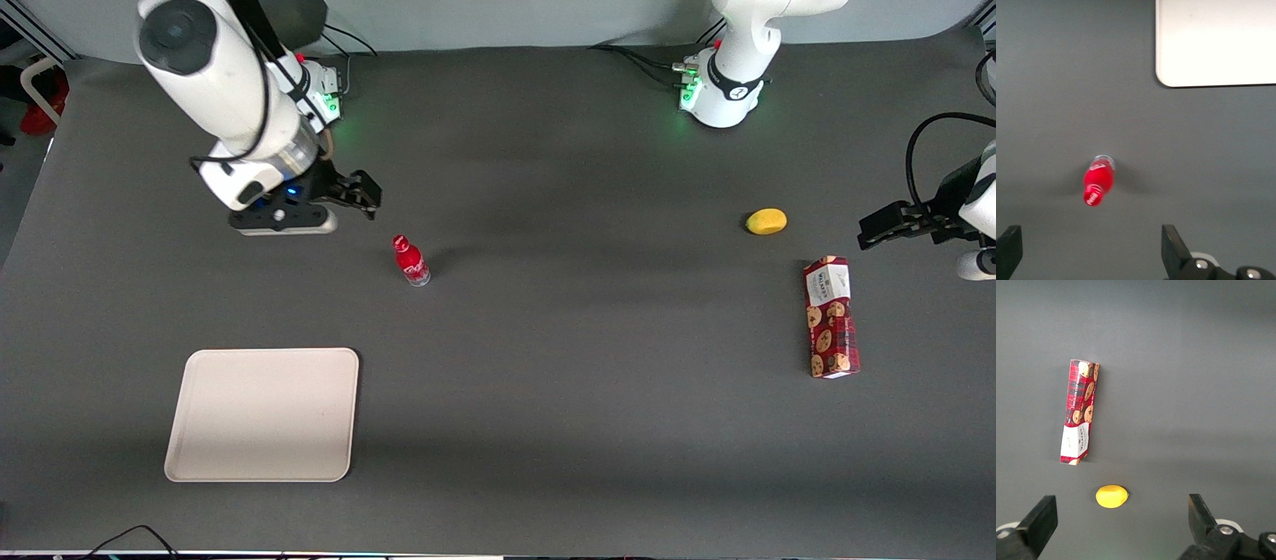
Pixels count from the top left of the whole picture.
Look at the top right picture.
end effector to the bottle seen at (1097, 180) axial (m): 0.221
